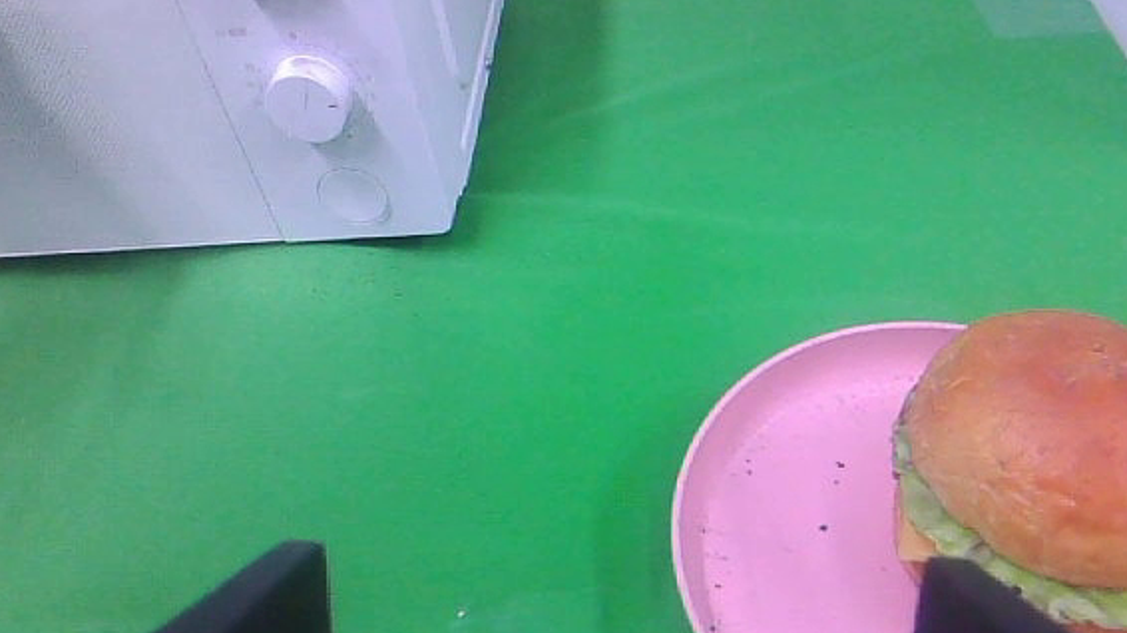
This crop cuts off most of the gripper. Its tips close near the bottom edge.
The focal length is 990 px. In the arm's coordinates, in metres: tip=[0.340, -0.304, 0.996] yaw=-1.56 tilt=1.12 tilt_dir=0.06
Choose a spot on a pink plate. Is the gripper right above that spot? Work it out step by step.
Pink plate: pixel (789, 538)
Going straight down, the gripper lands: below the image
Gap right in the image ≈ 0.048 m
Gap up in the image ≈ 0.162 m
Image right, in the arm's axes = (cos(yaw), sin(yaw)) = (cos(-1.56), sin(-1.56)) = (0.011, -1.000)
Image up, in the arm's axes = (-sin(yaw), cos(yaw)) = (1.000, 0.011)
Move = gap right × image right + gap up × image up = 0.048 × (0.011, -1.000) + 0.162 × (1.000, 0.011) = (0.163, -0.046) m
Goal = tip + move = (0.340, -0.304) + (0.163, -0.046) = (0.503, -0.350) m
Distance to move = √(0.163² + (-0.046)²) = 0.169 m
Lined up (within 0.02 m)? 0.169 ≥ 0.02, so no
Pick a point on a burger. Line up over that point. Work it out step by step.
Burger: pixel (1068, 466)
Going straight down, the gripper lands: below the image
Gap right in the image ≈ 0.125 m
Gap up in the image ≈ 0.128 m
Image right, in the arm's axes = (cos(yaw), sin(yaw)) = (cos(-1.56), sin(-1.56)) = (0.011, -1.000)
Image up, in the arm's axes = (-sin(yaw), cos(yaw)) = (1.000, 0.011)
Move = gap right × image right + gap up × image up = 0.125 × (0.011, -1.000) + 0.128 × (1.000, 0.011) = (0.129, -0.124) m
Goal = tip + move = (0.340, -0.304) + (0.129, -0.124) = (0.469, -0.428) m
Distance to move = √(0.129² + (-0.124)²) = 0.179 m
Lined up already (within 0.02 m)? 0.179 ≥ 0.02, so no
